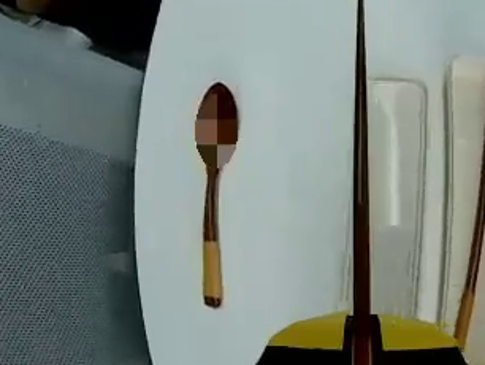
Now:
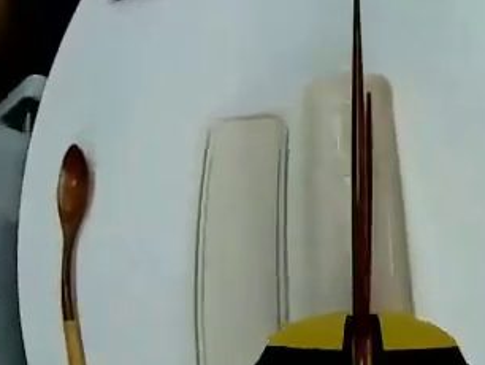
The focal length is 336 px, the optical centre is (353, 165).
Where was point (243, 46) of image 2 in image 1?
[377, 15]
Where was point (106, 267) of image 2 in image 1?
[254, 193]
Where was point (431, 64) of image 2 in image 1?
out of view
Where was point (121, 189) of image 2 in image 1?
[268, 126]
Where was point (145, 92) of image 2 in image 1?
[284, 43]
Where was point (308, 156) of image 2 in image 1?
[439, 115]
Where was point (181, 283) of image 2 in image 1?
[332, 206]
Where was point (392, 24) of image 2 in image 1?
out of view
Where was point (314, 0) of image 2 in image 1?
out of view
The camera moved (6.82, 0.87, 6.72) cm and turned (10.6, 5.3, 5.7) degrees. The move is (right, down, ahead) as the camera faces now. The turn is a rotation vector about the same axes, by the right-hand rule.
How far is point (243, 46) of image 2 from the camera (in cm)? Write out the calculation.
Match in image 1: (377, 15)
Lens distortion: too large to triangulate
Depth ≈ 23.7 cm
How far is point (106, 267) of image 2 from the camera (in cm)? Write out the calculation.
Match in image 1: (254, 193)
Lens distortion: too large to triangulate
Depth ≈ 17.2 cm
